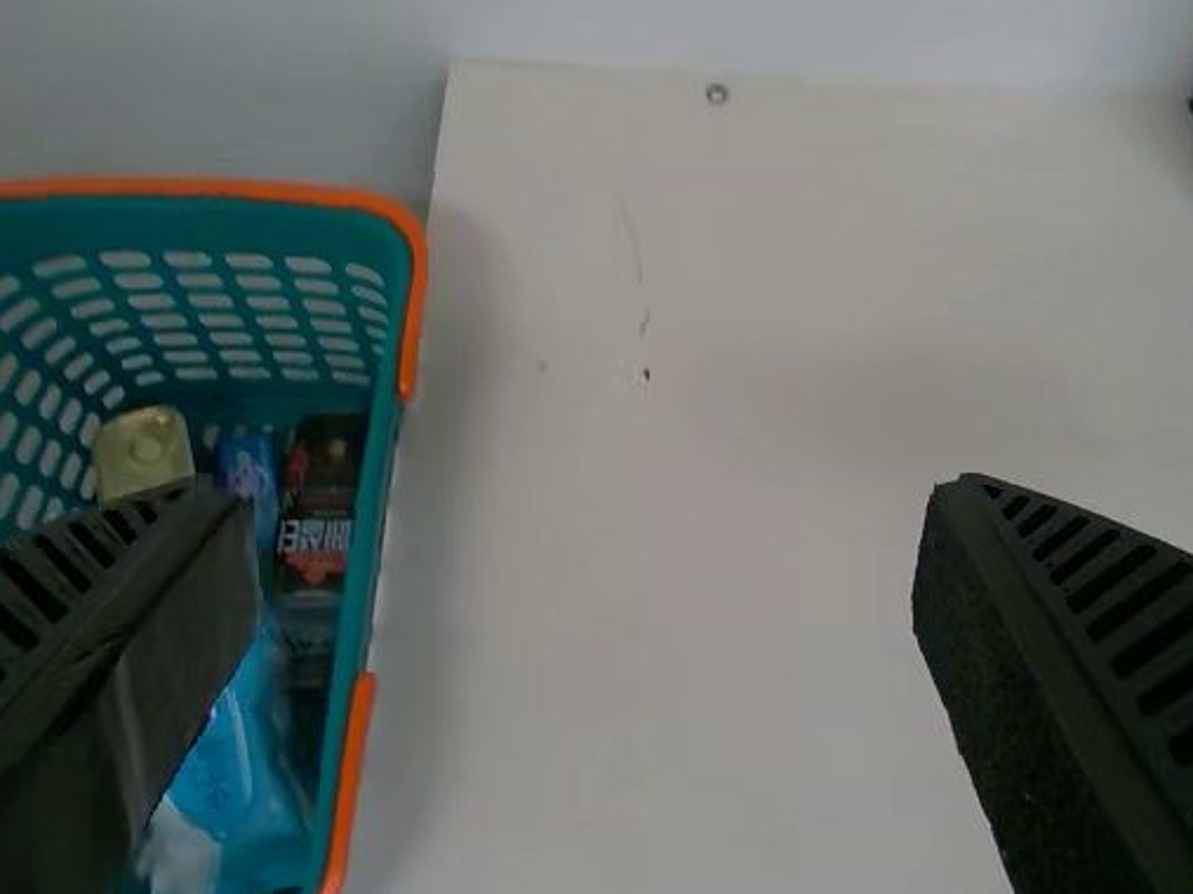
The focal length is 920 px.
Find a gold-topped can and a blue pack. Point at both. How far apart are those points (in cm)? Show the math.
Gold-topped can: at (144, 452), depth ~ 55.3 cm
Blue pack: at (238, 777), depth ~ 46.7 cm
Difference across the image ~ 18.9 cm
Depth difference = 55.3 - 46.7 = 8.6 cm
Distance = sqrt(difference across the image**2 + depth difference**2) = sqrt(18.9**2 + 8.6**2) = 20.8 cm
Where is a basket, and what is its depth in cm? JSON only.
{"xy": [344, 671], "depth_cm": 35.5}
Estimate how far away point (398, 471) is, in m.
0.46
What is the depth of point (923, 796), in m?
0.41
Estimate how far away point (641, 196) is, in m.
0.54
